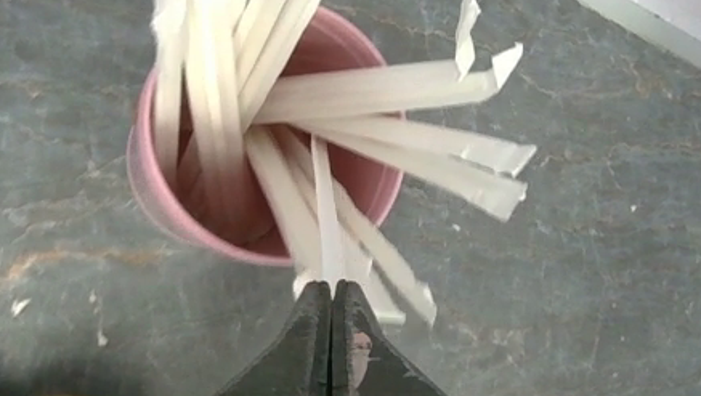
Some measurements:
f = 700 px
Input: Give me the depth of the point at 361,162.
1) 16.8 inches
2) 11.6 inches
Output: 2
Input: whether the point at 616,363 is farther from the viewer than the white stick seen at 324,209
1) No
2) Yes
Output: 2
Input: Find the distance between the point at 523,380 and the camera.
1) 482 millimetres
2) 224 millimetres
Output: 1
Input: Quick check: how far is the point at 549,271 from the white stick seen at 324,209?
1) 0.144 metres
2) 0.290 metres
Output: 2
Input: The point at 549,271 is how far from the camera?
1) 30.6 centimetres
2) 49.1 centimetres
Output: 2
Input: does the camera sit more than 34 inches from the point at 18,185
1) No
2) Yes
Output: 1
